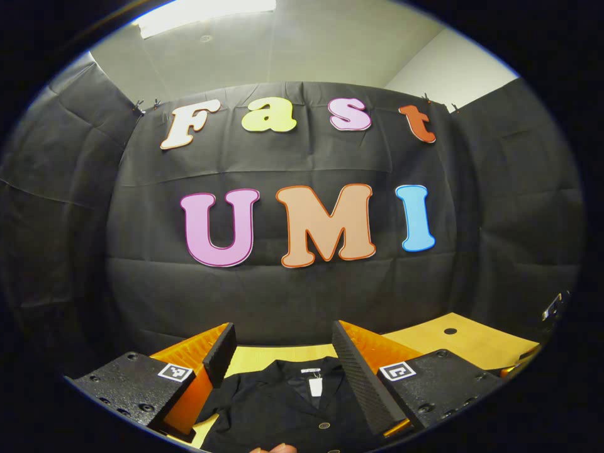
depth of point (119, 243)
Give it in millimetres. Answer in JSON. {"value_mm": 579}
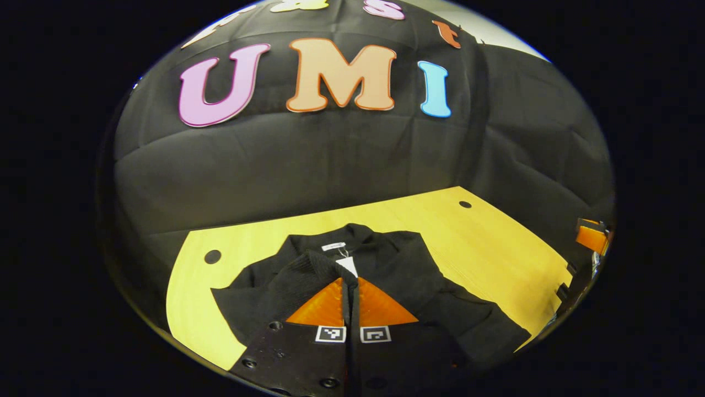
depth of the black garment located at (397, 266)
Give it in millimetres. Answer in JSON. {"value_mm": 294}
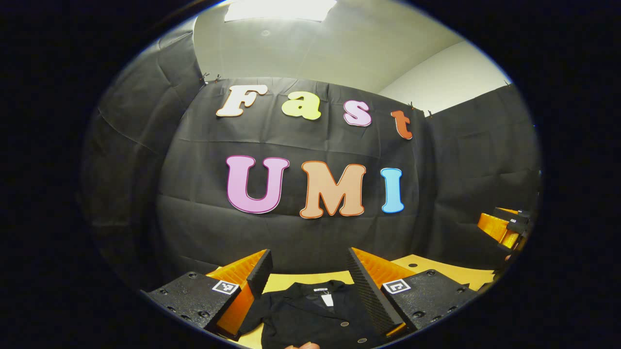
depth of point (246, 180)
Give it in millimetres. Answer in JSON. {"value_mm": 666}
